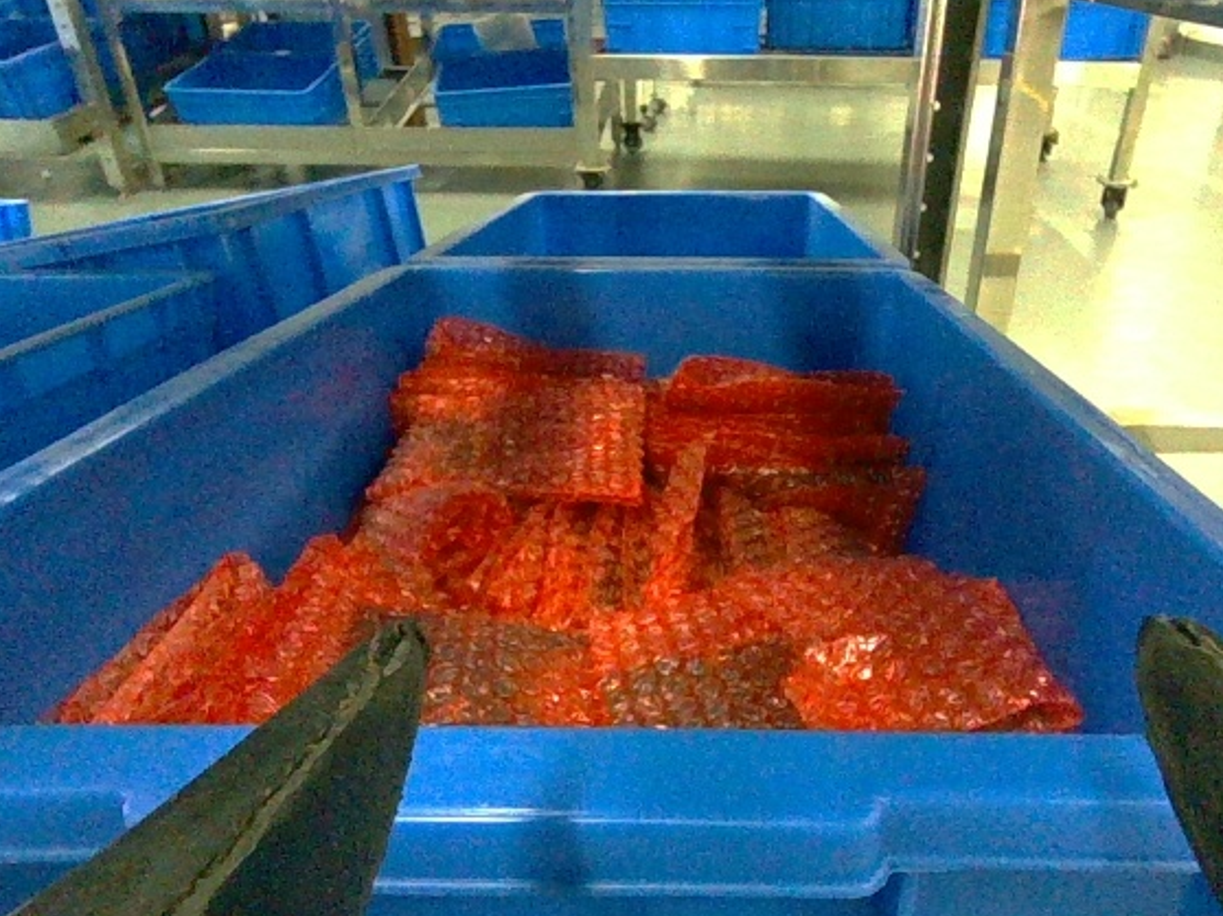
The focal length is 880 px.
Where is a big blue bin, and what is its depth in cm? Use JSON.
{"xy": [766, 226], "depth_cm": 102.9}
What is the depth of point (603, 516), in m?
0.427
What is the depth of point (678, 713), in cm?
28.3
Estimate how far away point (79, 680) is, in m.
0.266
